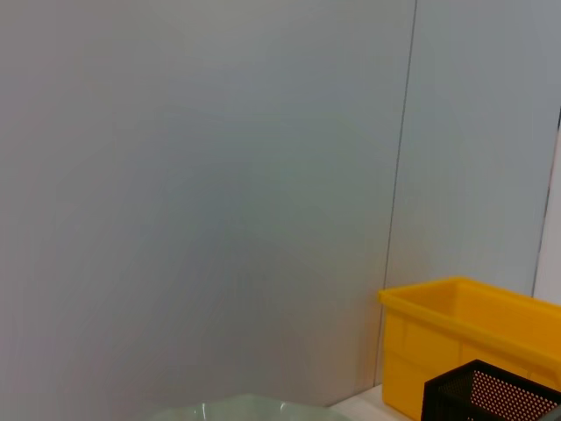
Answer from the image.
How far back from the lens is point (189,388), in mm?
Approximately 428 mm.
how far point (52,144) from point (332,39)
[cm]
25.2 cm
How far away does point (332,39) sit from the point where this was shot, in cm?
Around 46.1 cm.
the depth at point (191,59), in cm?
Its depth is about 37.5 cm.
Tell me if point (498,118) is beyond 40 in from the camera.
No
